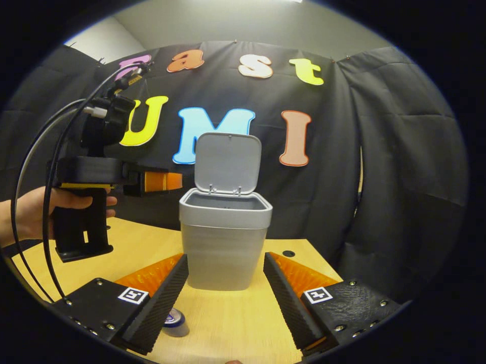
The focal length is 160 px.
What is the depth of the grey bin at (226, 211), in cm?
31.5
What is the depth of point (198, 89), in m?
0.656
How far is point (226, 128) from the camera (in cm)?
66.1
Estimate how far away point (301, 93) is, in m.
0.641
